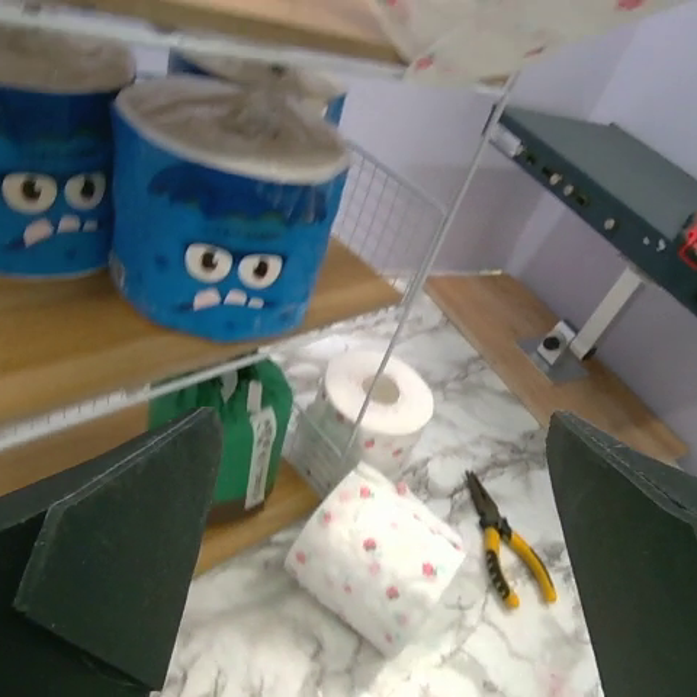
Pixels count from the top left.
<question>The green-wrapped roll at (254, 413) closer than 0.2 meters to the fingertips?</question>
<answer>no</answer>
